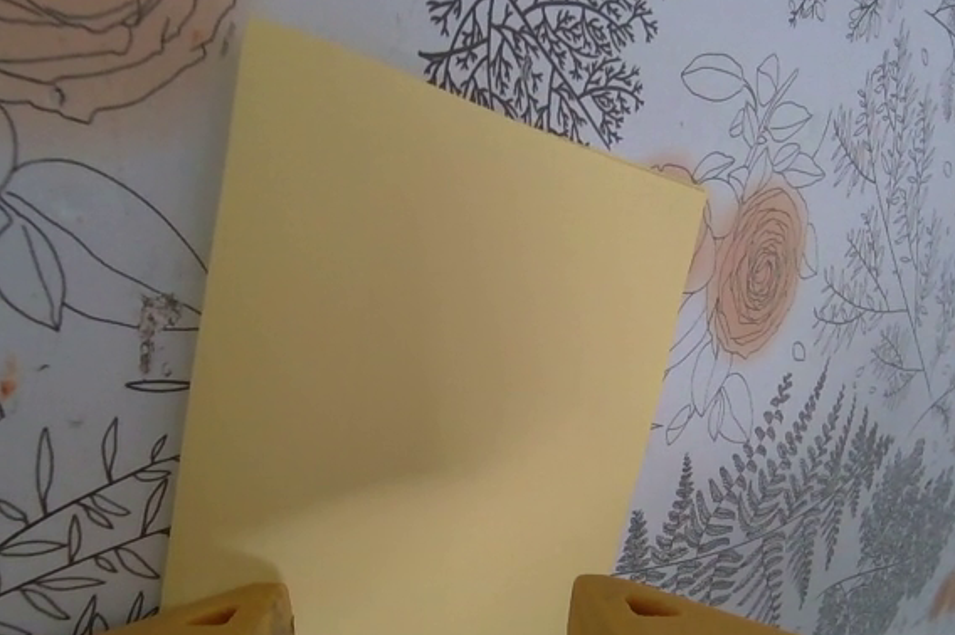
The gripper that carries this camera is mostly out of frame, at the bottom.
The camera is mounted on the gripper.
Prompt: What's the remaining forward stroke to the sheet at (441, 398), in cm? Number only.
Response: 2.0

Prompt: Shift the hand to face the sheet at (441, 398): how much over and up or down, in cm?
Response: right by 0.2, up by 2.4

